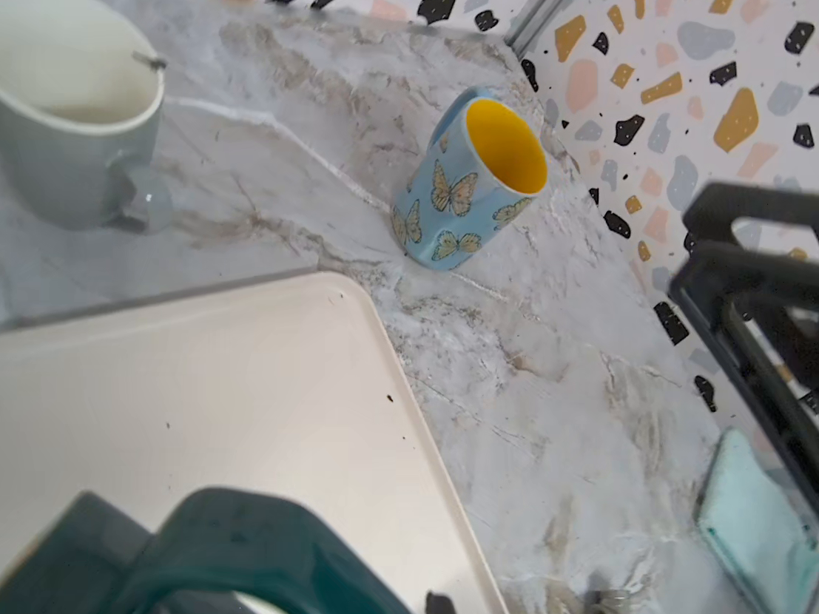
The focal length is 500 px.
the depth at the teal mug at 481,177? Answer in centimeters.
35.9 centimeters.
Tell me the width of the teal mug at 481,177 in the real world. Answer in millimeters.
82 millimeters.
